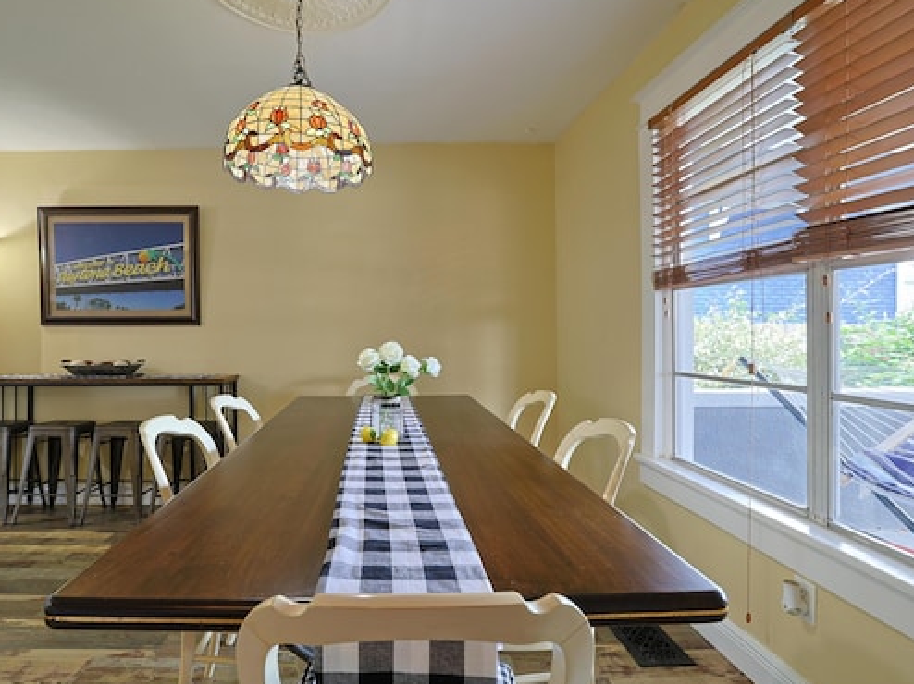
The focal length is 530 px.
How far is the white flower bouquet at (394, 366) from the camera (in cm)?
204.1
